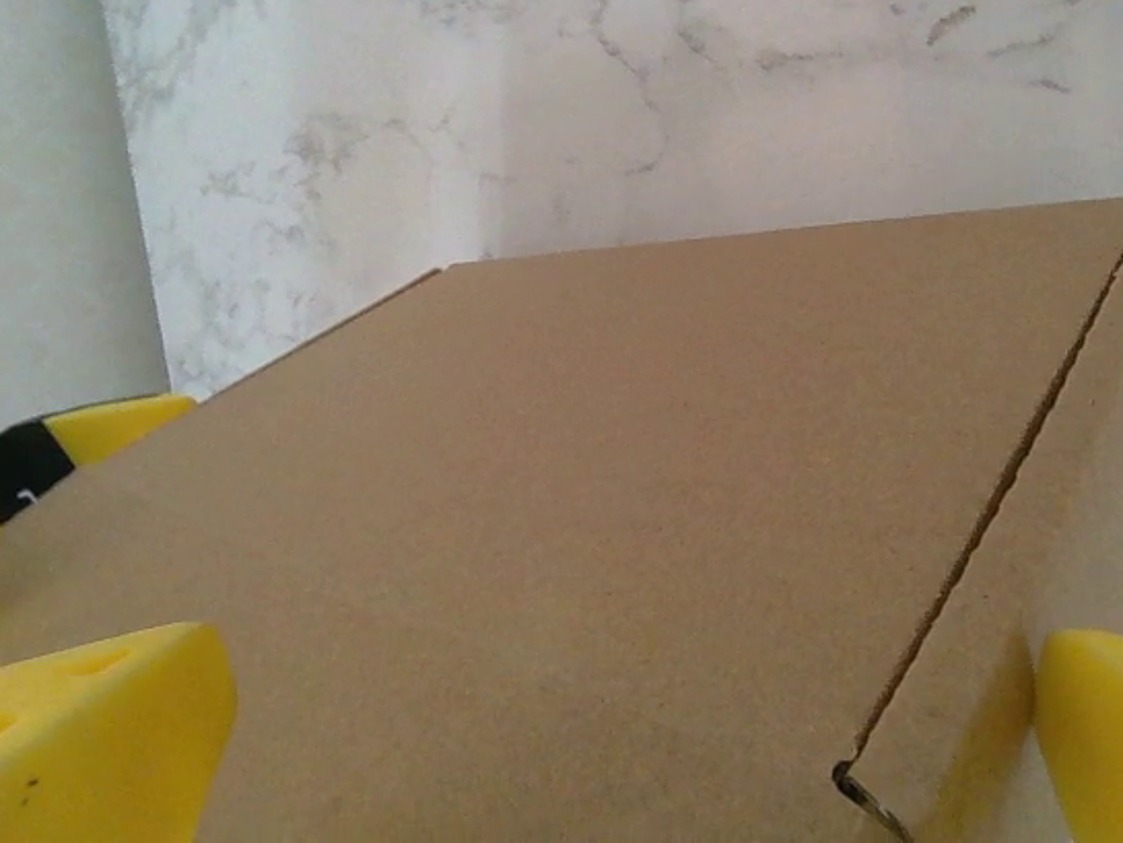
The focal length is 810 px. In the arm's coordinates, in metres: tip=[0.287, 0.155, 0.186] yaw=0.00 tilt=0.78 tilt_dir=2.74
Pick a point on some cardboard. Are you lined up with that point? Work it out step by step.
Cardboard: pixel (588, 545)
Spot straight below the gripper: (702, 627)
Error right in the picture ≈ -0.031 m
Error up in the picture ≈ -0.001 m
Picture right, in the arm's axes = (cos(yaw), sin(yaw)) = (cos(0.00), sin(0.00)) = (1.000, 0.000)
Picture up, in the arm's axes = (-sin(yaw), cos(yaw)) = (0.000, 1.000)
Move = error right × picture right + error up × picture up = -0.031 × (1.000, 0.000) + (-0.001) × (0.000, 1.000) = (-0.031, -0.001) m
New position = tip + move = (0.287, 0.155) + (-0.031, -0.001) = (0.256, 0.154) m
Length of the move = √((-0.031)² + (-0.001)²) = 0.031 m
Lined up (within 0.02 m)? 0.031 ≥ 0.02, so no
